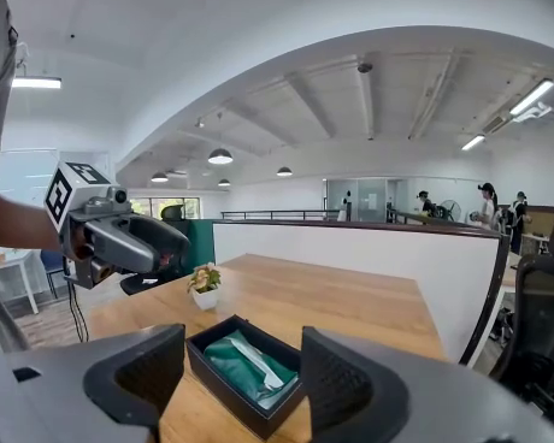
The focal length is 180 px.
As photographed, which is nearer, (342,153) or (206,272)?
(206,272)

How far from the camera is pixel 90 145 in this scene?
2117 millimetres

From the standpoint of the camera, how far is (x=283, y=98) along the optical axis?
11.912 feet

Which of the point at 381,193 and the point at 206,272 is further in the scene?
the point at 381,193

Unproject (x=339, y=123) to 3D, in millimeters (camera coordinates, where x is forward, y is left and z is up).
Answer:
(4955, -1831, 2822)

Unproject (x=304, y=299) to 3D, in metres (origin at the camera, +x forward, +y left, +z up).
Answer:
(0.640, -0.106, -0.284)

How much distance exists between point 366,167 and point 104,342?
6.46m

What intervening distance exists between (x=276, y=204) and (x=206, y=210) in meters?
2.75

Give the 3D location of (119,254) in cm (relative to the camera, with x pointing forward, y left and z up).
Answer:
(13.7, 15.3, -3.0)

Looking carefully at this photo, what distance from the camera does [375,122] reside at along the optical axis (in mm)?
4646

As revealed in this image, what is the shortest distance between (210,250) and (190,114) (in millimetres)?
1515

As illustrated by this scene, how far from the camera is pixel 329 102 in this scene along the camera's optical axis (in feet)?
13.08

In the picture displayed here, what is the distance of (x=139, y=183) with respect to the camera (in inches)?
184.05

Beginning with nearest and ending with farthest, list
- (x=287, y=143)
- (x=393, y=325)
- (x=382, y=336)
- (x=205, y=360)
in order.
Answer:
(x=205, y=360) < (x=382, y=336) < (x=393, y=325) < (x=287, y=143)

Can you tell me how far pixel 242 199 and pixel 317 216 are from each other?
9.909 ft

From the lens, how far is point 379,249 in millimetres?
883

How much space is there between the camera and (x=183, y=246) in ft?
0.69

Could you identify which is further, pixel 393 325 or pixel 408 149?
pixel 408 149

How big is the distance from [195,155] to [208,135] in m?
1.53

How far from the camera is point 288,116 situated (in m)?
4.40

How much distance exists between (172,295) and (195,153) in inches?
234.74

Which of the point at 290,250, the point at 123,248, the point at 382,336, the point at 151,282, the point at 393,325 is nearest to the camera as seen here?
the point at 123,248

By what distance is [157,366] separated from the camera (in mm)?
48
